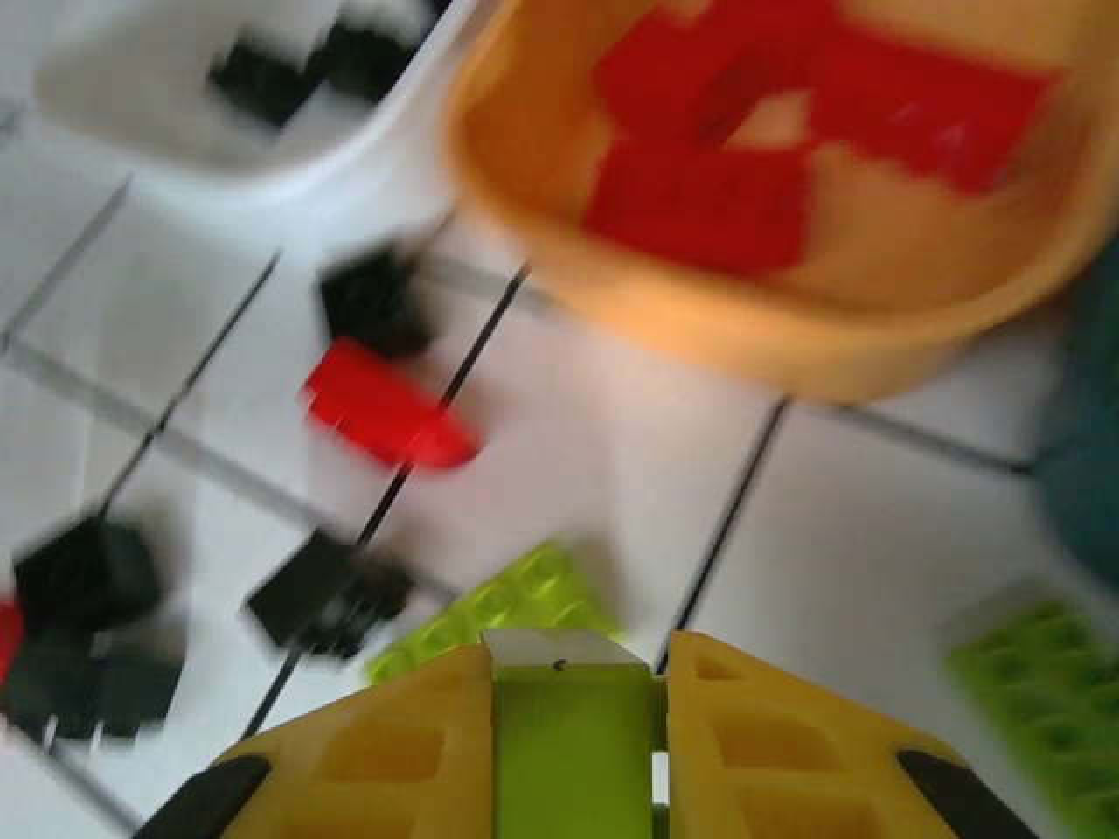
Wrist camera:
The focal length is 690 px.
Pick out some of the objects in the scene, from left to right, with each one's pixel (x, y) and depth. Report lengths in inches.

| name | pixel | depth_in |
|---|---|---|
| black toy brick | [58, 675] | 7.4 |
| black toy brick | [98, 574] | 8.2 |
| white plastic bin | [121, 84] | 10.7 |
| black toy brick | [257, 81] | 11.2 |
| black toy brick | [319, 602] | 7.1 |
| red toy brick | [355, 394] | 8.0 |
| black toy brick | [364, 63] | 10.7 |
| black toy brick | [369, 299] | 9.0 |
| red toy brick | [665, 79] | 8.7 |
| red toy brick | [740, 212] | 8.1 |
| red toy brick | [782, 41] | 8.7 |
| orange plastic bin | [899, 270] | 8.3 |
| red toy brick | [959, 119] | 7.7 |
| dark teal container | [1077, 462] | 5.4 |

